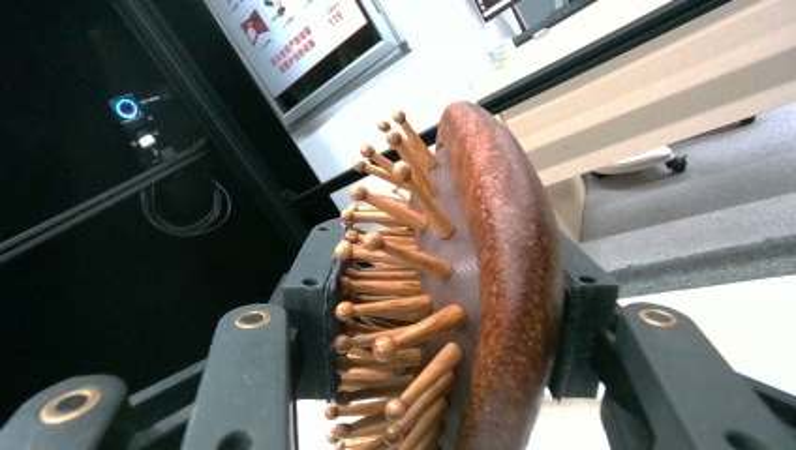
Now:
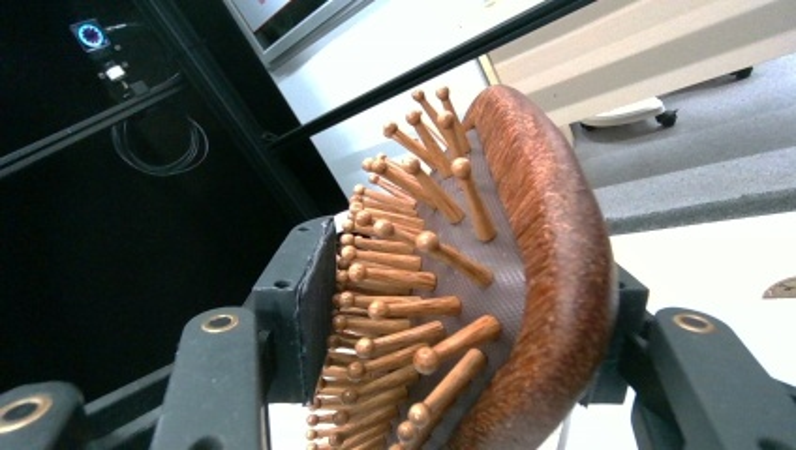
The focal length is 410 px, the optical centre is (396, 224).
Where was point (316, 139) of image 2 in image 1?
[335, 197]
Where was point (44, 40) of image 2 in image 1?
[85, 114]
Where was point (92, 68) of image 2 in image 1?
[126, 138]
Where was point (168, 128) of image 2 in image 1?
[192, 190]
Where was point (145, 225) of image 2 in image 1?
[168, 285]
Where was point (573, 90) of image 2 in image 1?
[584, 142]
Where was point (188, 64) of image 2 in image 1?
[214, 130]
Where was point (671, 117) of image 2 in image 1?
[680, 163]
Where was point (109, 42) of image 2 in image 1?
[143, 113]
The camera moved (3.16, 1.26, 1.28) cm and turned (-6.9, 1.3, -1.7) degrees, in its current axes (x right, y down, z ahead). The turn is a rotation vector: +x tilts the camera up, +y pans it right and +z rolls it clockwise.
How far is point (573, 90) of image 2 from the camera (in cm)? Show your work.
Match in image 1: (584, 142)
Lens distortion: small
Corrected for the turn = (584, 142) rotated by (6.9, -1.3, 1.7) degrees = (582, 96)
Disparity in x = 582 - 573 = 9 px, too small to triangulate
Depth ≈ 116.9 cm
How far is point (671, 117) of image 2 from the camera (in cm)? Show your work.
Match in image 1: (680, 163)
Lens distortion: small
Corrected for the turn = (680, 163) rotated by (6.9, -1.3, 1.7) degrees = (675, 121)
Disparity in x = 675 - 671 = 4 px, too small to triangulate
Depth ≈ 148.4 cm
